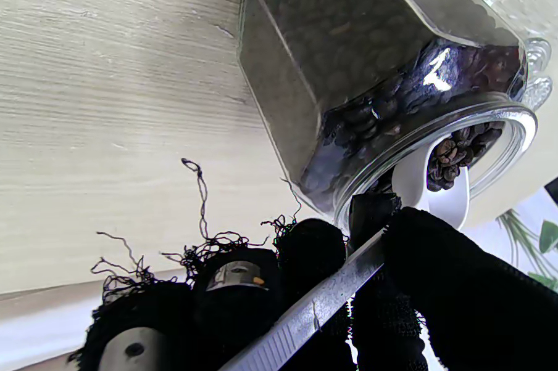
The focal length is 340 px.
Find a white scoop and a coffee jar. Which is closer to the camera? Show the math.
White scoop: at (447, 202), depth ≈ 15.0 cm
Coffee jar: at (378, 74), depth ≈ 12.2 cm
Depths: 12.2 < 15.0
Answer: coffee jar
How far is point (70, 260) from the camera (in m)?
0.338
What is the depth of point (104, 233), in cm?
32.2
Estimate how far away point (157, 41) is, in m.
0.192
